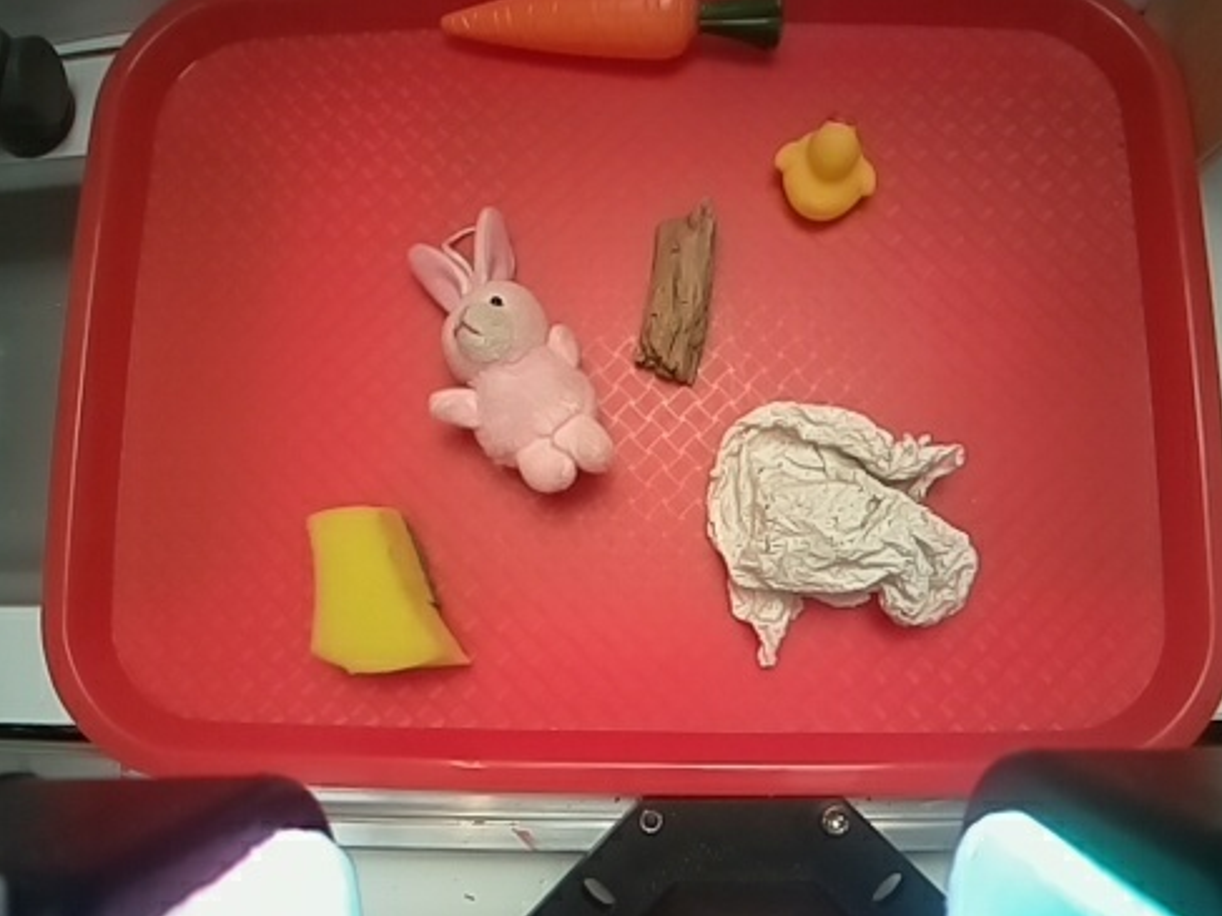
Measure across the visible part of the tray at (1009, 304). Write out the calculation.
Physical span: about 40.8 cm
Edges: (63, 377), (1215, 377)
Apparent span = 1215 - 63 = 1152 px
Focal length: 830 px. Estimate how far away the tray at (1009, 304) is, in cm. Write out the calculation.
Depth = focal length * physical span / apparent span = 830 * 40.8 / 1152 = 29.4 cm
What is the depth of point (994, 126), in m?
0.301
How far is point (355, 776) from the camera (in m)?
0.275
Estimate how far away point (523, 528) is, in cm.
29.0
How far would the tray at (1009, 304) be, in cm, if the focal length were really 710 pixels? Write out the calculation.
Depth = focal length * physical span / apparent span = 710 * 40.8 / 1152 = 25.1 cm
